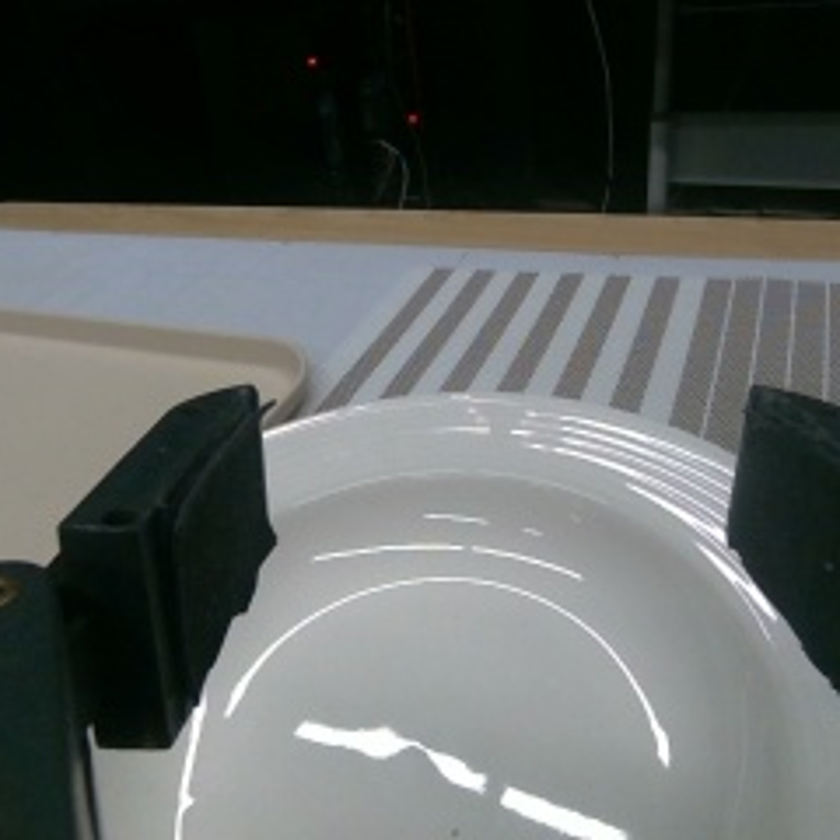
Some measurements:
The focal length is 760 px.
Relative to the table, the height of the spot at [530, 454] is 2.1 centimetres.
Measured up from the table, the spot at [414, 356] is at 0.0 centimetres.
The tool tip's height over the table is 7.7 centimetres.
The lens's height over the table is 14.0 centimetres.
